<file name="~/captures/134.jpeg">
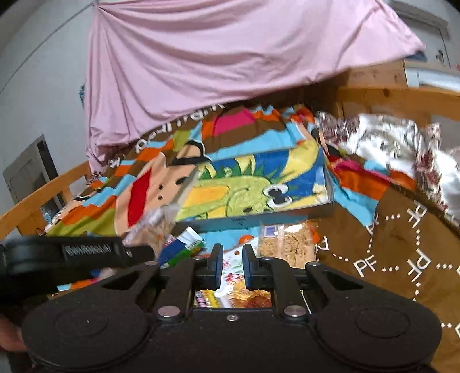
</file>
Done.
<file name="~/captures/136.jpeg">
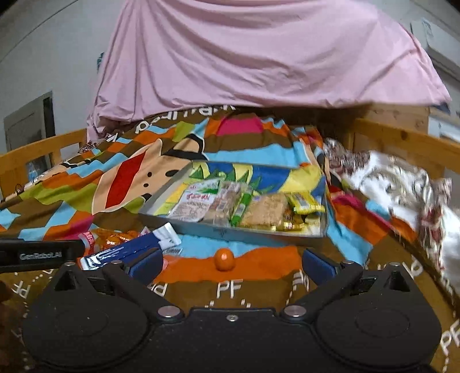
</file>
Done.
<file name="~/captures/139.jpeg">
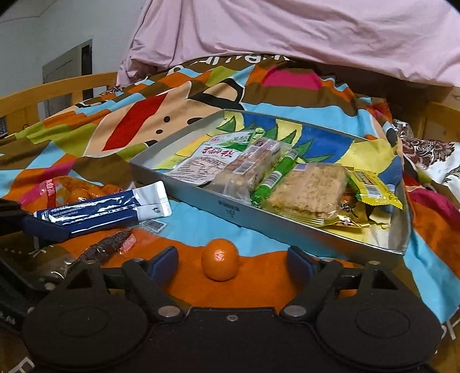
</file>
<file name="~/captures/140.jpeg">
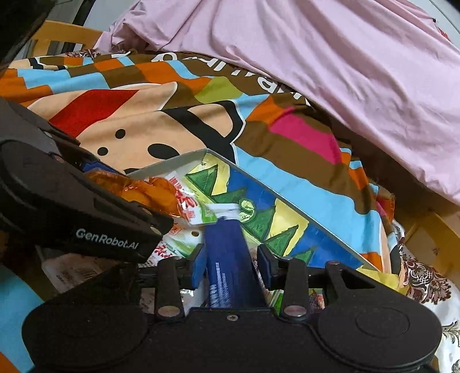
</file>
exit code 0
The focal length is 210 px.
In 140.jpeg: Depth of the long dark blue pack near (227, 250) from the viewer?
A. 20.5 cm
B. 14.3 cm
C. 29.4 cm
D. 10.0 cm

B

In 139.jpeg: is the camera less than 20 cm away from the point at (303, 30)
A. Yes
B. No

B

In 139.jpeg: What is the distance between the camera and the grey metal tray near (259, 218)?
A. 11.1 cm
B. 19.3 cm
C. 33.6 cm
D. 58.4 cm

B

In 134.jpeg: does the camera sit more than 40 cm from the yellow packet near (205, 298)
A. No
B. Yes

A

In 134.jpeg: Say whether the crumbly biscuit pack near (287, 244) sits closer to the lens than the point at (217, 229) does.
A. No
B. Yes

B

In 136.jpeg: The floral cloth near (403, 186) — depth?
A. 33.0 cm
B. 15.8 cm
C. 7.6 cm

A

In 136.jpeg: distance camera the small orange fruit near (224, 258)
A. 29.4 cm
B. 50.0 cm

A

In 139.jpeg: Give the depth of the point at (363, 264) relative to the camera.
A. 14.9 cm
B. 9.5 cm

A

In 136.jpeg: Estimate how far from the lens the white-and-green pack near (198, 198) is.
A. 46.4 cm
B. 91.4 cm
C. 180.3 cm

A

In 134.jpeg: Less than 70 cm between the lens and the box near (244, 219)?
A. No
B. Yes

B

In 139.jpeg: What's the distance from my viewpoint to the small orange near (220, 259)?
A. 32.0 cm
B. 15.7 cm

B

